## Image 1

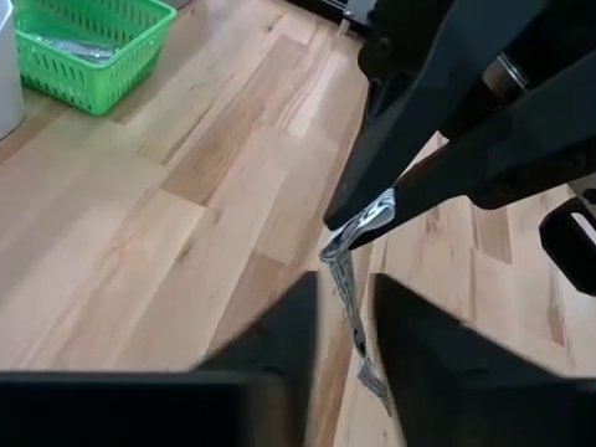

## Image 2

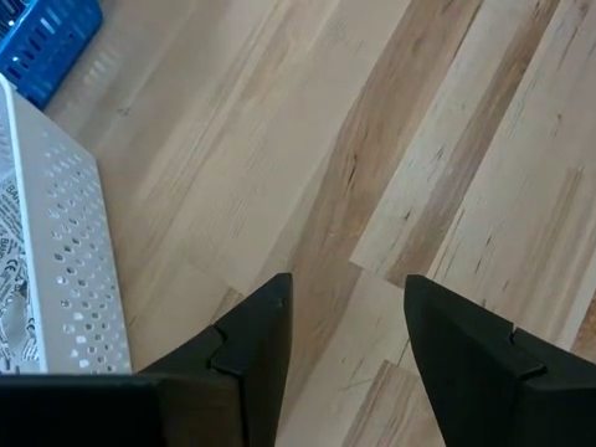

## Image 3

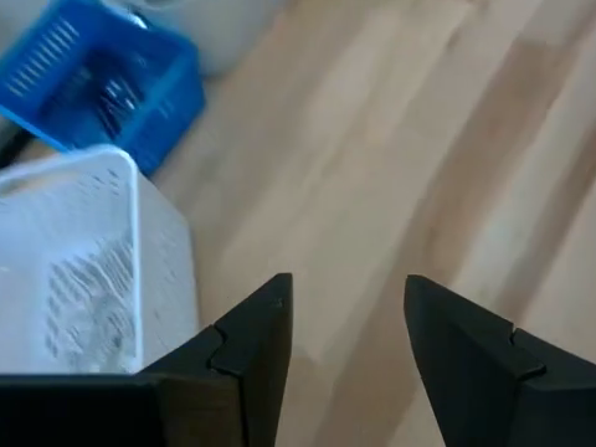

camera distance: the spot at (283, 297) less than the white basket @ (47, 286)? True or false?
True.

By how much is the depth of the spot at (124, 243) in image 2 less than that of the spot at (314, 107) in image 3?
5.5 centimeters.

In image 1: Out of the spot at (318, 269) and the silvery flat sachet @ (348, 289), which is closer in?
The silvery flat sachet @ (348, 289).

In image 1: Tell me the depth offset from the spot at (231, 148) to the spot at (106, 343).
About -12.0 centimeters.

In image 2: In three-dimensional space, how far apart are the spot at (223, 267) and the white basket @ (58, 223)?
About 9.1 centimeters.

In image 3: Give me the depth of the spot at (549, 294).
About 23.1 centimeters.

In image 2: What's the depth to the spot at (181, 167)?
About 26.3 centimeters.

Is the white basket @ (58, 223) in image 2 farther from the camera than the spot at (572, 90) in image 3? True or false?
False.

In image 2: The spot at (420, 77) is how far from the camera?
About 25.9 centimeters.

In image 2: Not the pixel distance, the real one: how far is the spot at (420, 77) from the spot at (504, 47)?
About 5.9 centimeters.

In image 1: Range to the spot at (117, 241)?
About 26.7 centimeters.

